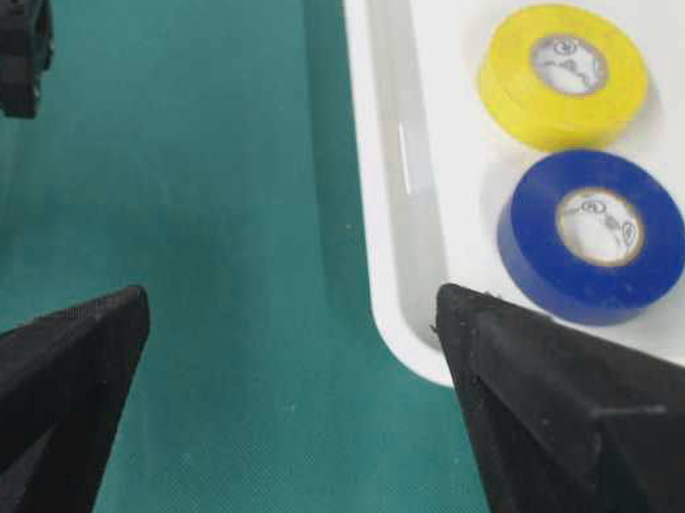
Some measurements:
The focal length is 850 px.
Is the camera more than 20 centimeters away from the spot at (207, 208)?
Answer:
yes
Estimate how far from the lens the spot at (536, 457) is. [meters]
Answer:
~0.124 meters
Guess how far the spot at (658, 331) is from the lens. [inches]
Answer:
~13.7 inches
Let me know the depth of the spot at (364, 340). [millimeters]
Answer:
~328 millimeters
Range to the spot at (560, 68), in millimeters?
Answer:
~391 millimeters
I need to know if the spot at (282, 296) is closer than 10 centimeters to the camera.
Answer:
no
